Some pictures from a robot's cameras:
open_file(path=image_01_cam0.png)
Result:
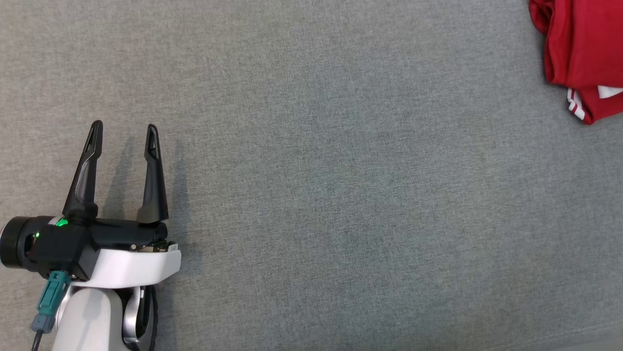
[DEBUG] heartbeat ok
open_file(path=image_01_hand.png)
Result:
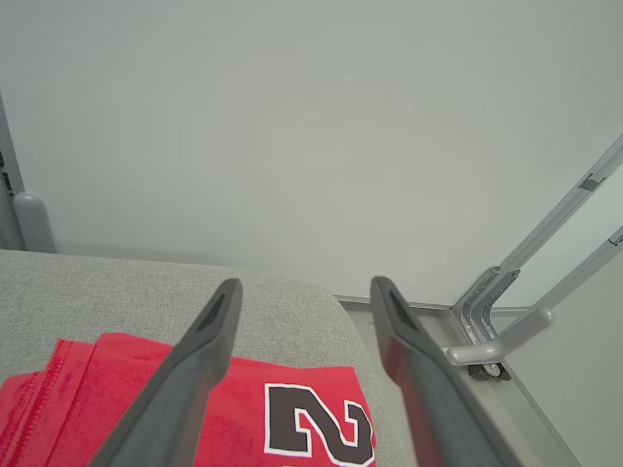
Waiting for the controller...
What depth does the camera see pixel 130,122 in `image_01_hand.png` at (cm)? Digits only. 37
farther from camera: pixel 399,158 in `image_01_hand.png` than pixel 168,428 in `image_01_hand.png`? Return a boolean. true
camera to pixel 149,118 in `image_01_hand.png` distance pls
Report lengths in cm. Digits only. 37
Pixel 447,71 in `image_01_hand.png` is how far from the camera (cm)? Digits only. 42
